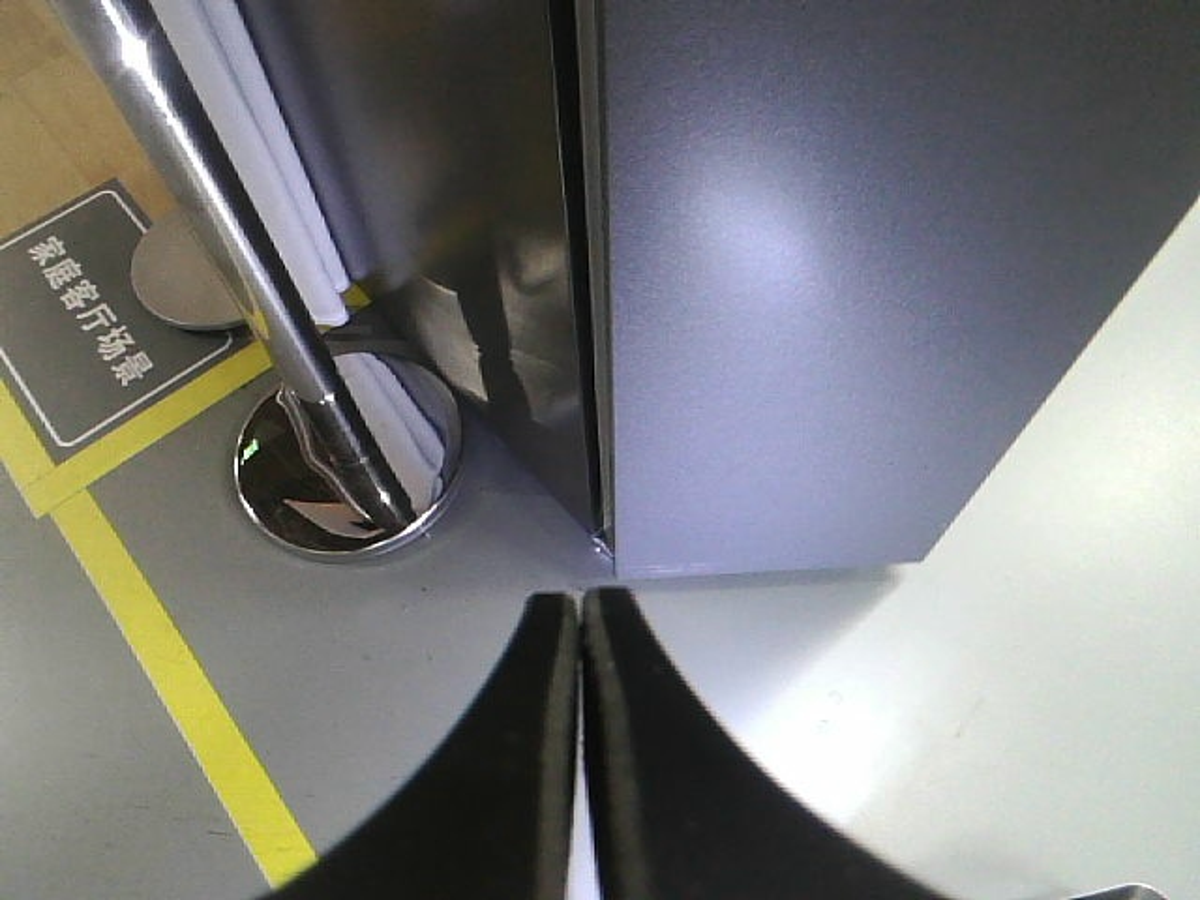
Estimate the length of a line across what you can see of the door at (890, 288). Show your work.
Actual size ≈ 33.6 cm
Endpoints: (610, 288), (1127, 288)
Size in the image = 1127 − 610 = 517 px
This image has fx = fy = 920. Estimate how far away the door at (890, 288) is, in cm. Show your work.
Distance = focal length × actual size ÷ size in the image = 920 × 33.6 ÷ 517 = 59.8 cm
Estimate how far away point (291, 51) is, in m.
0.894
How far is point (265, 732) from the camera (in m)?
1.085
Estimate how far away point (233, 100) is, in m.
0.968
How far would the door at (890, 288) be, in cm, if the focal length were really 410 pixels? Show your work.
Distance = focal length × actual size ÷ size in the image = 410 × 33.6 ÷ 517 = 26.6 cm
